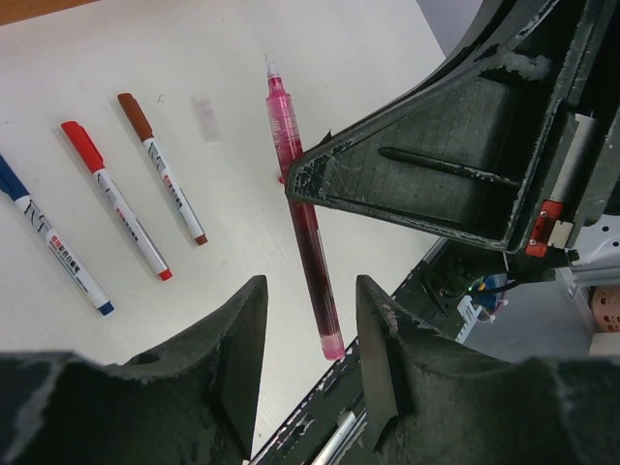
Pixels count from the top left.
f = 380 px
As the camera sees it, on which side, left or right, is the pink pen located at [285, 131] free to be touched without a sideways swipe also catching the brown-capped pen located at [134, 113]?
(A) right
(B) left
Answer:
A
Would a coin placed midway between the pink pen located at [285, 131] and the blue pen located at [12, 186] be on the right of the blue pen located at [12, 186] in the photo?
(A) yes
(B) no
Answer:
A
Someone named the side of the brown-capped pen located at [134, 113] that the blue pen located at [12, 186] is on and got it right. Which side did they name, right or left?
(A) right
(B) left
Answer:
B
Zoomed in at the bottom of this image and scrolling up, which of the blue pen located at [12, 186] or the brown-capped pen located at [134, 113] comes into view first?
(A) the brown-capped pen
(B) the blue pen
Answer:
B
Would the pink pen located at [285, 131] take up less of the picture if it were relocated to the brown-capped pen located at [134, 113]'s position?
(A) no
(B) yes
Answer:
B
